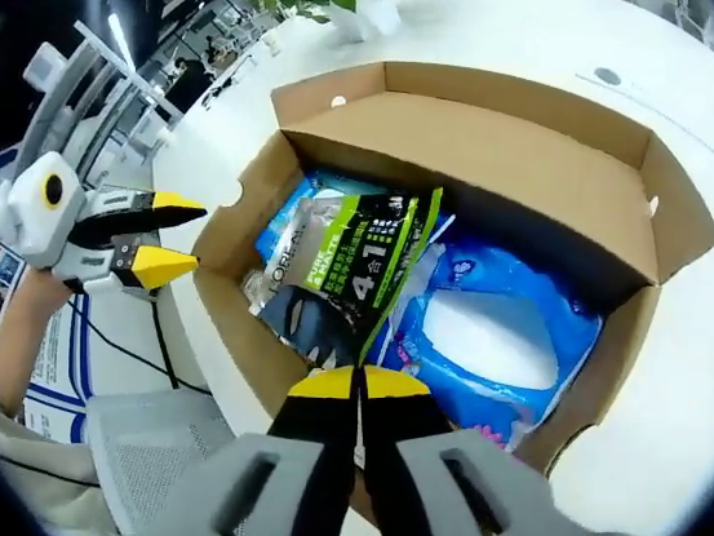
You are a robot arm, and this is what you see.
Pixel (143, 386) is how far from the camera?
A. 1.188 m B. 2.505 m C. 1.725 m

A. 1.188 m

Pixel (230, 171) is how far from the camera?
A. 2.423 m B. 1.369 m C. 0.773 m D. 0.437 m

D. 0.437 m

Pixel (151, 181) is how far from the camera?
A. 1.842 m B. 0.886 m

B. 0.886 m

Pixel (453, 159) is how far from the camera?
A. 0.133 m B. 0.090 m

A. 0.133 m

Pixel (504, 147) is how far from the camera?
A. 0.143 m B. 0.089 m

A. 0.143 m

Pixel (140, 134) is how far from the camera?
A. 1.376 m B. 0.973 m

A. 1.376 m

